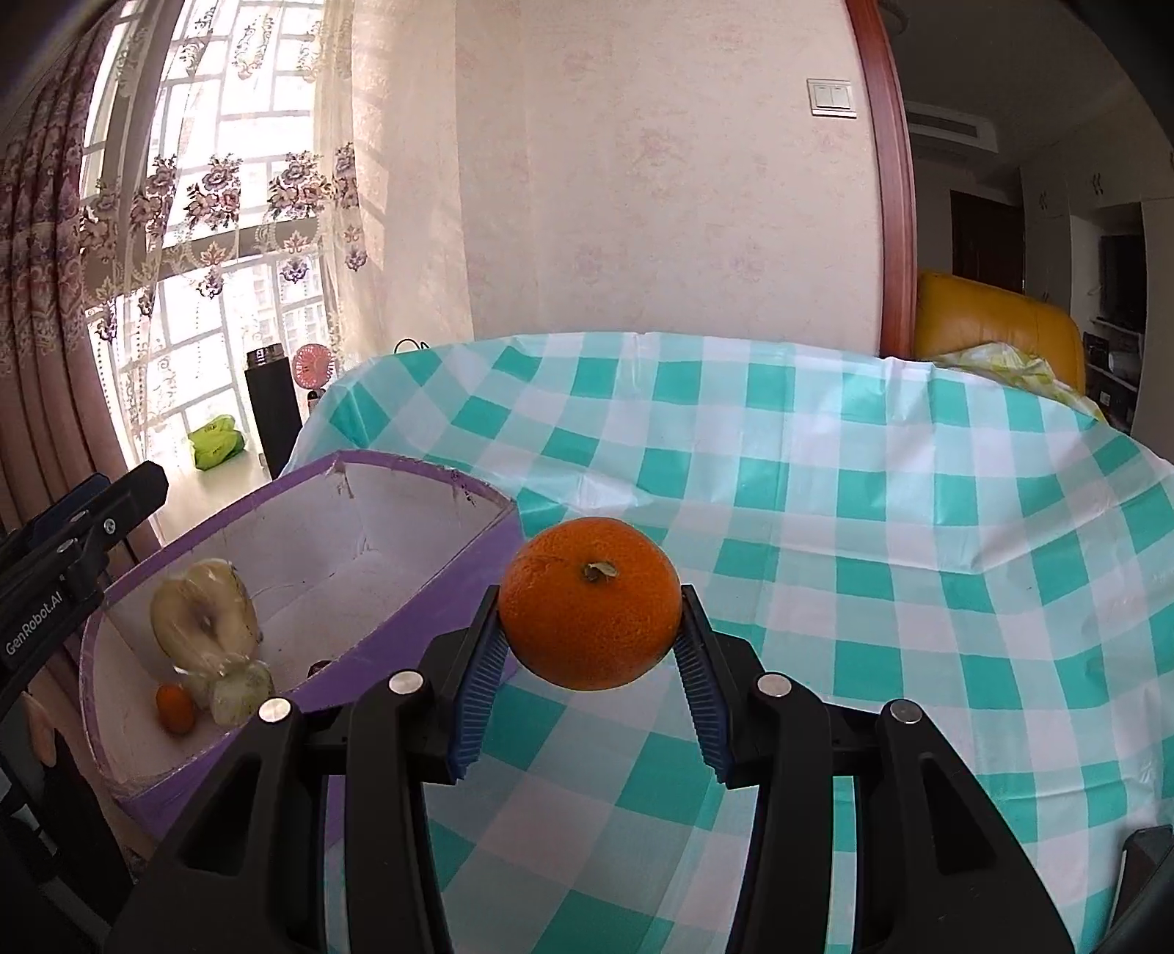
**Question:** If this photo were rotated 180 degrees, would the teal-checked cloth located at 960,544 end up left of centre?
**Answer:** yes

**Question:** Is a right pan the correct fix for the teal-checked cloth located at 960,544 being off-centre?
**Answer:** yes

